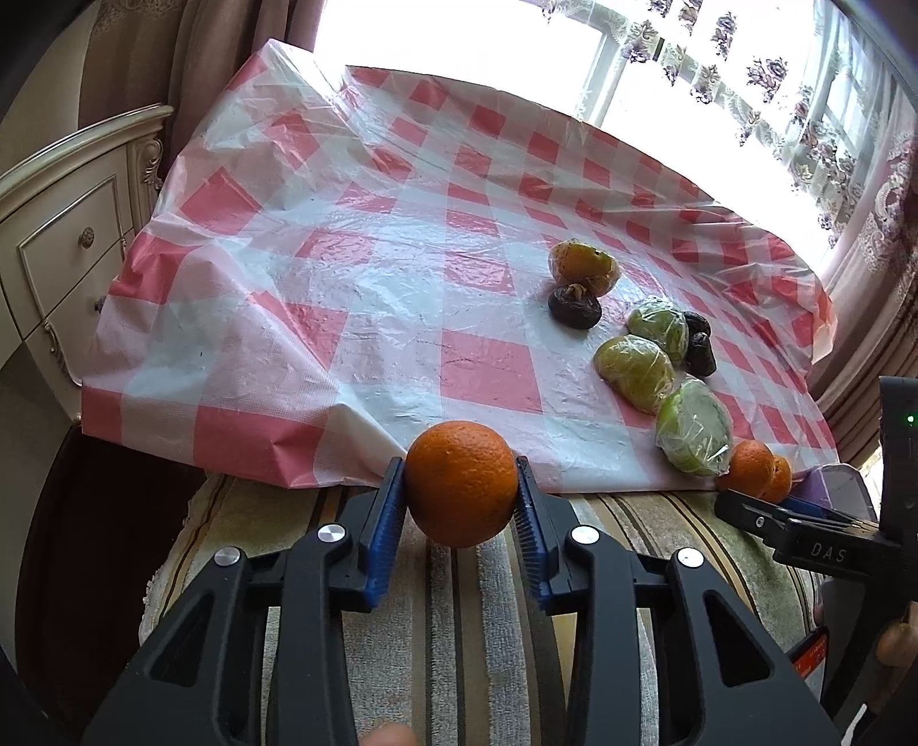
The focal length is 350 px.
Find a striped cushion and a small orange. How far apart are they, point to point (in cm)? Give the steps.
Striped cushion: pixel (457, 656), depth ≈ 8.9 cm
Small orange: pixel (460, 467), depth ≈ 9.5 cm
Difference in the image plane ≈ 6.6 cm
Depth difference = 9.5 − 8.9 = 0.6 cm
Straight-line distance = √(difference in the image plane² + depth difference²) = √(6.6² + 0.6²) = 6.6 cm
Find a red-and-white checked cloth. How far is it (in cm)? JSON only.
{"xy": [336, 280], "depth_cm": 22.0}
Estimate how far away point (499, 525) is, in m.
0.098
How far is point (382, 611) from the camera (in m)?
0.096
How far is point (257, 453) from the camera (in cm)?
10.8
